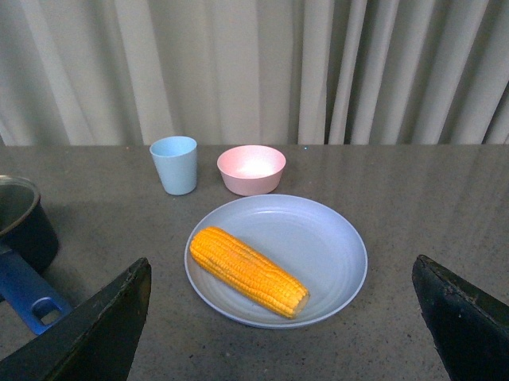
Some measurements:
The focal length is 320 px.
If this picture were rotated 90 degrees clockwise, which of the corn or the cup would be further left? the corn
If the robot clears objects from right to left in the image, which does it pick first, the corn or the cup? the corn
Suppose the corn gets packed so it sits right over the cup. In the photo, does the corn move left or right? left
